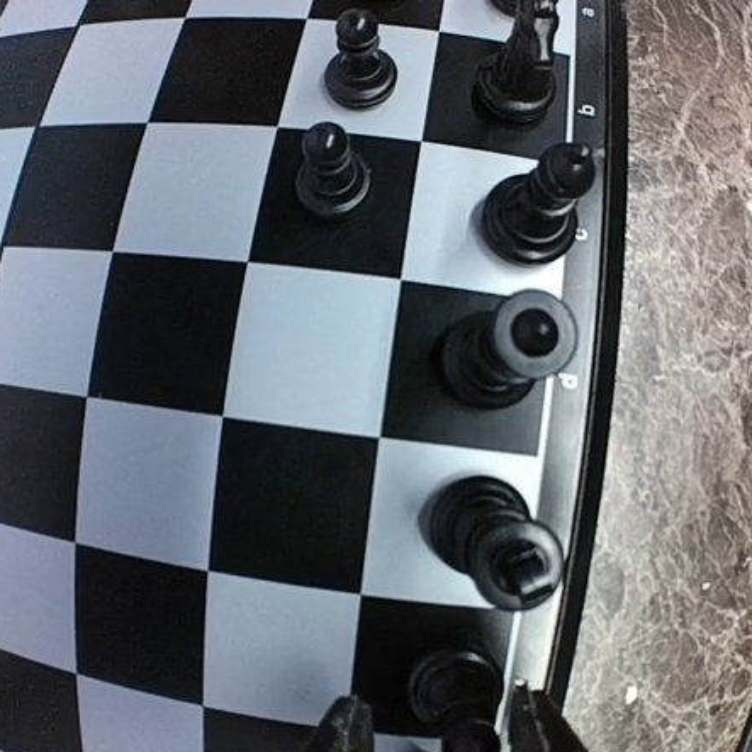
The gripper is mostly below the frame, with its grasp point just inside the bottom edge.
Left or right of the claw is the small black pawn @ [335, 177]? left
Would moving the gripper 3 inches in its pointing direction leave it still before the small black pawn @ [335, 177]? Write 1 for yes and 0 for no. 0
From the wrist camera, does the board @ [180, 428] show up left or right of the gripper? left
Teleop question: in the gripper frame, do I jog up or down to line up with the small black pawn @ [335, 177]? up
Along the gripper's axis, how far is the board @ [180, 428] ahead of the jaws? 3.6 centimeters
